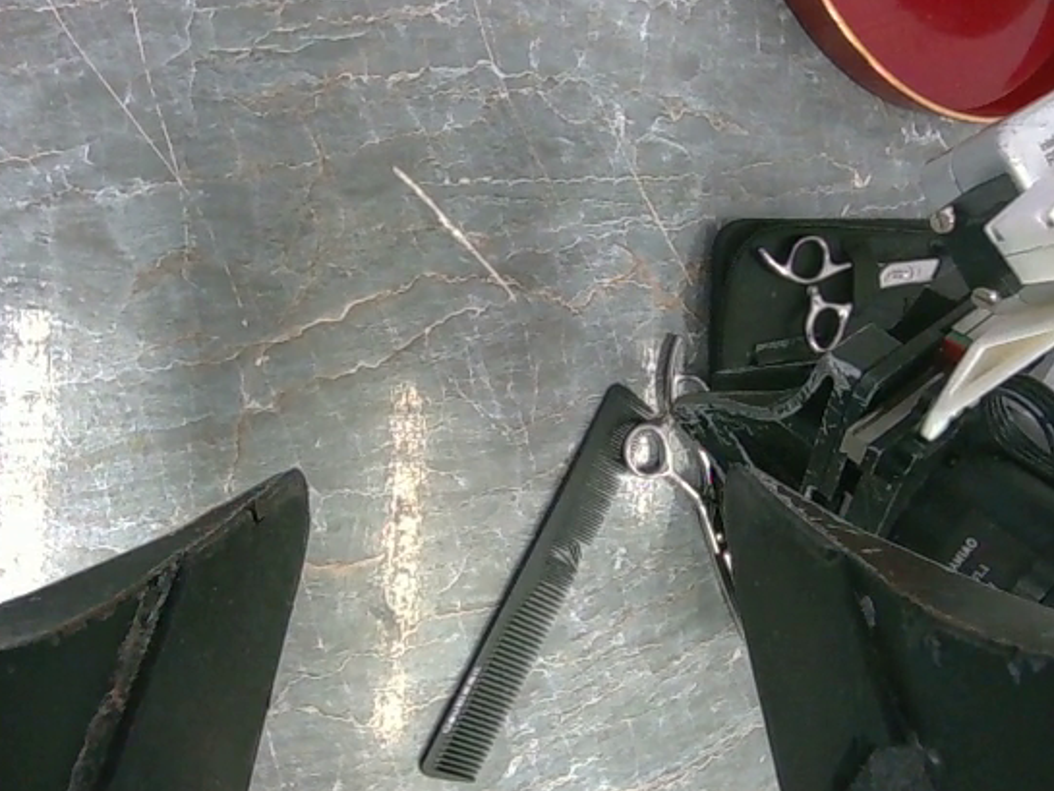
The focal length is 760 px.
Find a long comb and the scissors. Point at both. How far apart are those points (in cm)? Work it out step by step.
Long comb: at (470, 720), depth ≈ 32.0 cm
Scissors: at (648, 453), depth ≈ 34.6 cm
Offset across the image ≈ 13.7 cm
Depth offset = 34.6 - 32.0 = 2.6 cm
Straight-line distance = sqrt(offset across the image^2 + depth offset^2) = sqrt(13.7^2 + 2.6^2) = 13.9 cm
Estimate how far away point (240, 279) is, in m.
0.265
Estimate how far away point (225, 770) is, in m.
0.108
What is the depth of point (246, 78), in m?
0.259
